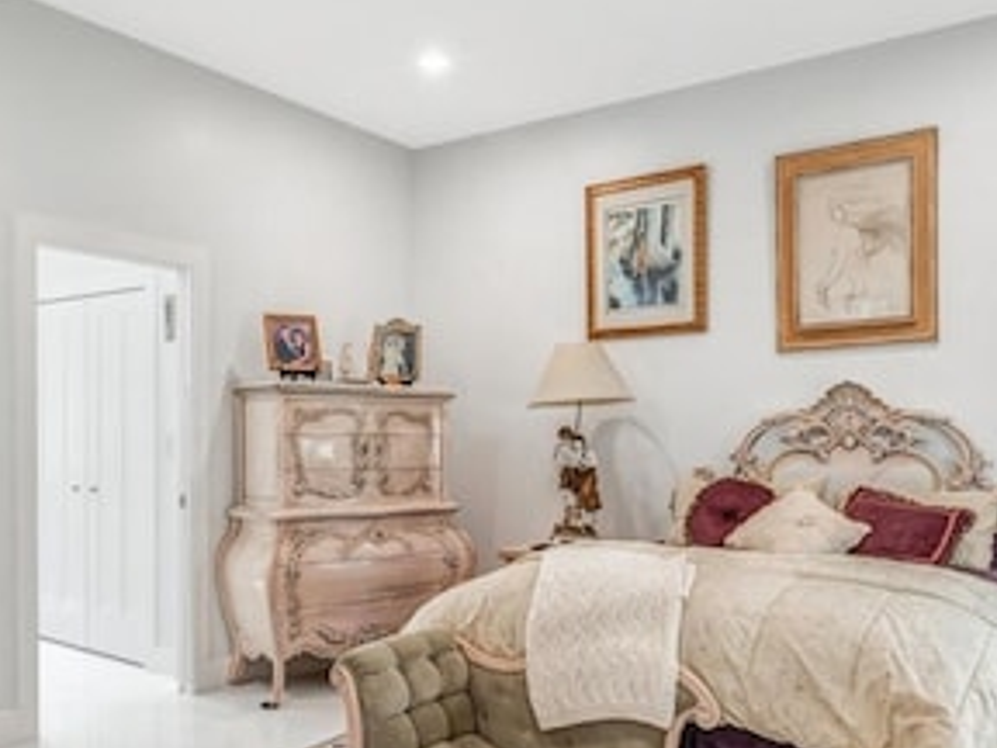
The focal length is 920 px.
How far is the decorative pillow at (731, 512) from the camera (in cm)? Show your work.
Endpoints: (687, 544), (756, 481)
True span ≈ 39.9 cm
Span in pixels = √((756 − 687)² + (544 − 481)²) = 93 px
Distance = focal length × true span ÷ span in pixels = 920 × 39.9 ÷ 93 = 394.7 cm
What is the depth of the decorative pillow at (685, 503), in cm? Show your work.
Endpoints: (708, 467), (669, 541)
True span ≈ 39.0 cm
Span in pixels = √((708 − 669)² + (541 − 467)²) = 84 px
Distance = focal length × true span ÷ span in pixels = 920 × 39.0 ÷ 84 = 427.1 cm
